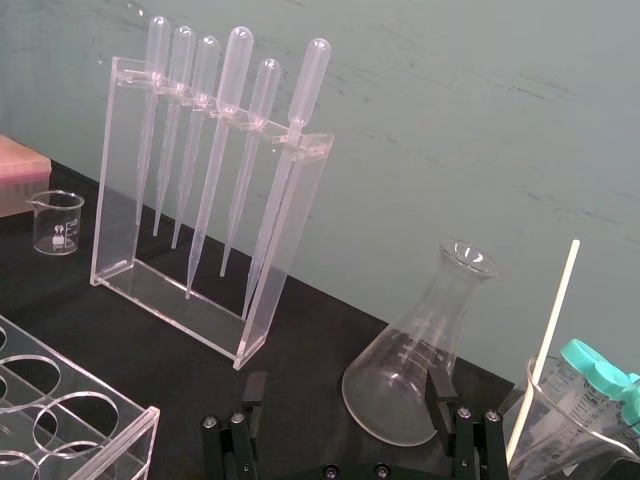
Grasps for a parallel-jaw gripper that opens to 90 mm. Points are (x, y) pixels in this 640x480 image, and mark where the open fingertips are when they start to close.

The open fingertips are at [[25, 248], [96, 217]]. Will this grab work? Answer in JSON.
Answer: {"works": true}

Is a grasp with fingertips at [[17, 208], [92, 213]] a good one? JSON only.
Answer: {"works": false, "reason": "slips"}

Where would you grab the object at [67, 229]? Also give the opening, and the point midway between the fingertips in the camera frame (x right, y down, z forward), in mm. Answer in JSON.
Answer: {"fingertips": [[13, 226], [94, 230]], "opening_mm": 62, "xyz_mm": [-248, -17, 362]}

